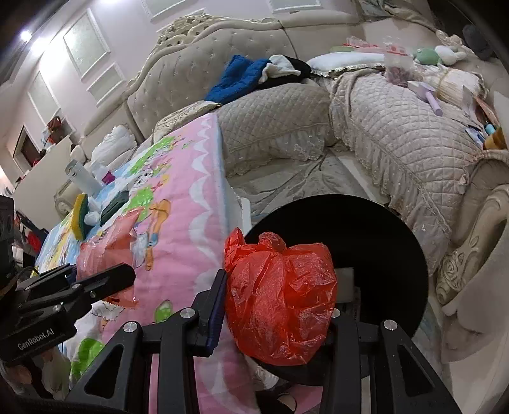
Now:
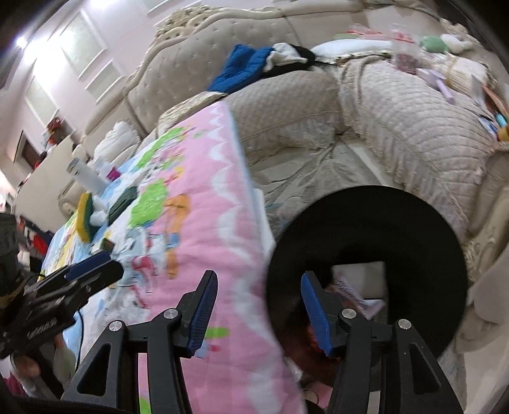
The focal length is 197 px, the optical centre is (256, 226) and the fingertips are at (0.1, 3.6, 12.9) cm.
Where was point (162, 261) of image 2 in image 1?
[142, 255]
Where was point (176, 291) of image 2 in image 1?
[150, 282]
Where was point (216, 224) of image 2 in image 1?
[189, 226]
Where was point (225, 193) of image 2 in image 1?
[200, 200]
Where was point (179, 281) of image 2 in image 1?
[153, 272]
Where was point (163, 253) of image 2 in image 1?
[144, 249]
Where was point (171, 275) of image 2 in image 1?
[148, 267]
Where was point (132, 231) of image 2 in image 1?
[121, 230]
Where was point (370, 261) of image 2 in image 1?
[342, 267]
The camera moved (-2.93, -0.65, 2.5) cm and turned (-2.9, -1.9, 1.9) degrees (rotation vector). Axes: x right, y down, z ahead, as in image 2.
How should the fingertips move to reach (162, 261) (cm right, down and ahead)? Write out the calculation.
Same point in image 1: (142, 255)
Lens distortion: too large to triangulate
Depth by eye ≈ 17.1 cm
Right of the camera ≈ -8.9 cm
Down from the camera ≈ 3.3 cm
From the fingertips = (right, down, depth) - fingertips = (-8.9, 3.3, 17.1) - (0.1, 3.6, 12.9) = (-9.0, -0.3, 4.2) cm
If I closed now, would that point be between the fingertips? no
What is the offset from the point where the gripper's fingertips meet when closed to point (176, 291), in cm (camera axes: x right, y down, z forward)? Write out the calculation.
Same point in image 1: (150, 282)
Lens distortion: too large to triangulate
Depth by eye ≈ 15.3 cm
Right of the camera ≈ -6.9 cm
Down from the camera ≈ 5.6 cm
From the fingertips = (right, down, depth) - fingertips = (-6.9, 5.6, 15.3) - (0.1, 3.6, 12.9) = (-7.0, 2.0, 2.4) cm
If I closed now, would that point be between the fingertips? no
